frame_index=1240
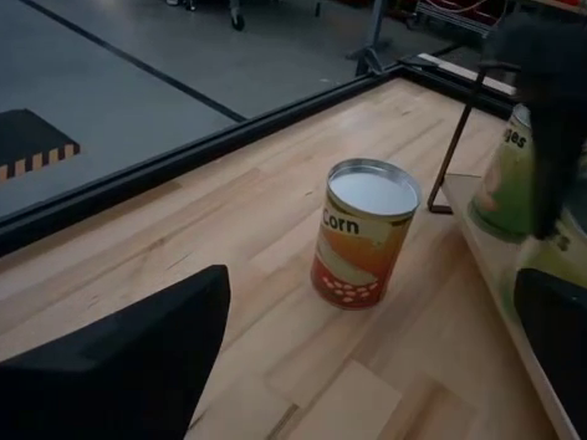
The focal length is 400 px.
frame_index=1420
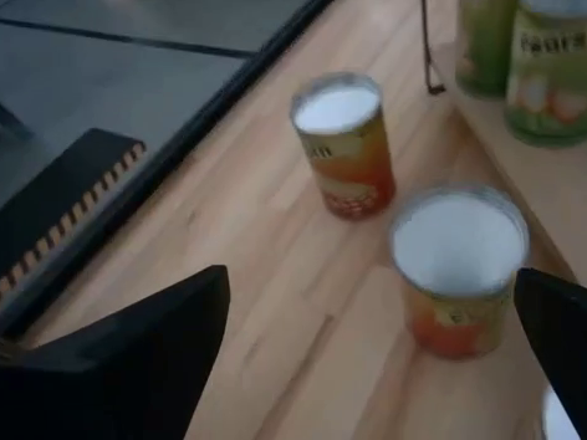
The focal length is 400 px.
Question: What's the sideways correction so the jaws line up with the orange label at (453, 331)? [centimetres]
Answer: 4.8 cm to the right

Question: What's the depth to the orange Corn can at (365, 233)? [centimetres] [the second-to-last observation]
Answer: Approx. 27.1 cm

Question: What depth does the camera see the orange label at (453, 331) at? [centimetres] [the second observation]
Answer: Approx. 21.8 cm

